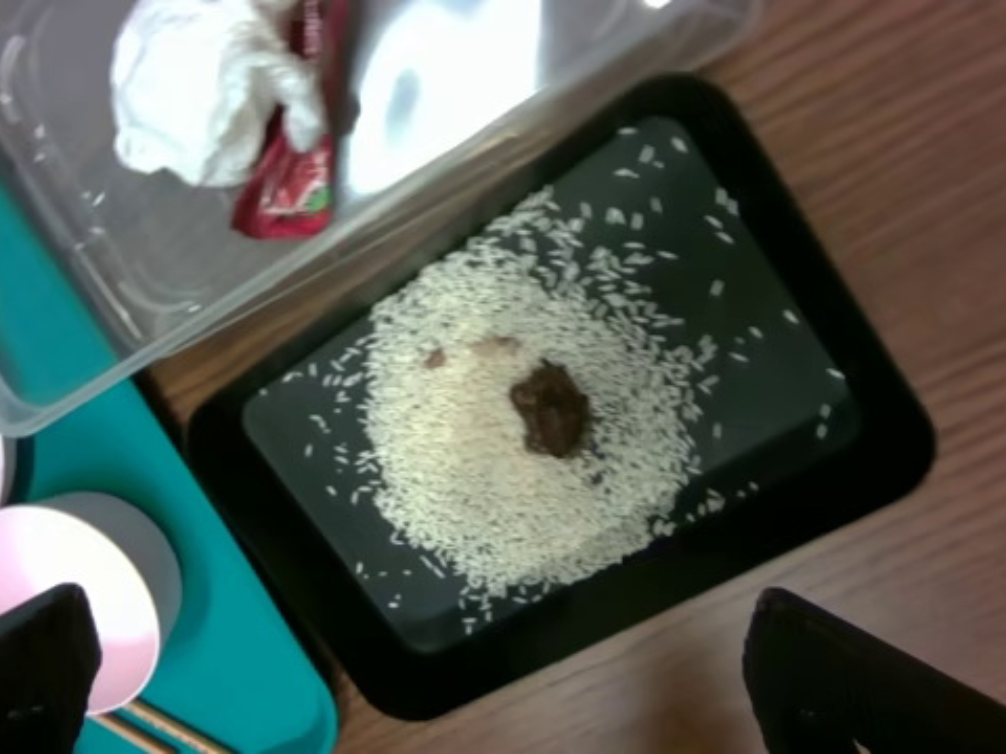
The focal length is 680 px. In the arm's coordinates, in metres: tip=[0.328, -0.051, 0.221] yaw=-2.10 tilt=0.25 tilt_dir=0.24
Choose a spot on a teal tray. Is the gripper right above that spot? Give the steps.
Teal tray: pixel (239, 688)
Spot straight below the gripper: (506, 329)
Gap right in the picture ≈ -0.146 m
Gap up in the picture ≈ -0.218 m
Picture right, in the arm's axes = (cos(yaw), sin(yaw)) = (cos(-2.10), sin(-2.10)) = (-0.505, -0.863)
Picture up, in the arm's axes = (-sin(yaw), cos(yaw)) = (0.863, -0.505)
Move = gap right * picture right + gap up * picture up = -0.146 * (-0.505, -0.863) + (-0.218) * (0.863, -0.505) = (-0.114, 0.236) m
New position = tip + move = (0.328, -0.051) + (-0.114, 0.236) = (0.214, 0.185) m
Distance to move = sqrt((-0.114)^2 + 0.236^2) = 0.262 m
Lined up (within 0.02 m)? 0.262 >= 0.02, so no
